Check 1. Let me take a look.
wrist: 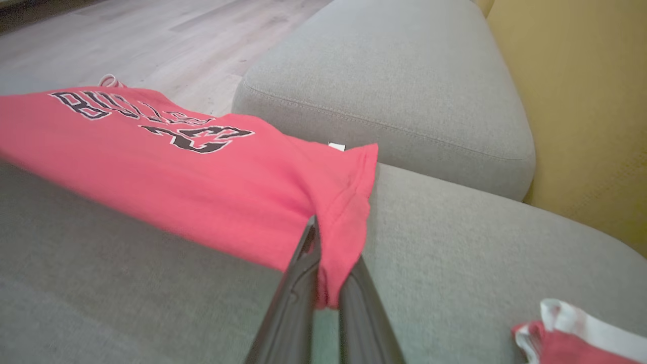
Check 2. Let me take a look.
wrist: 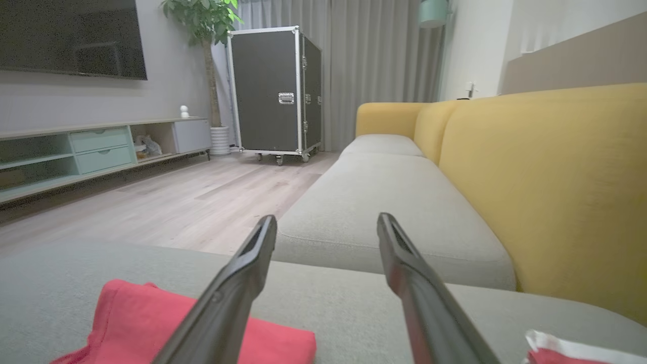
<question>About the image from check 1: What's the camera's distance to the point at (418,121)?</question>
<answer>I'd estimate 15.4 in.</answer>
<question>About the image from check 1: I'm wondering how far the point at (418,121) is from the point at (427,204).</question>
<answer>Best guess: 7.8 in.</answer>
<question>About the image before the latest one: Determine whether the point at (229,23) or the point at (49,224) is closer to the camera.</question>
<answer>That's the point at (49,224).</answer>
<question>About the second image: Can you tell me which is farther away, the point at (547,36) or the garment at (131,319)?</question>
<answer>The point at (547,36) lies farther out.</answer>
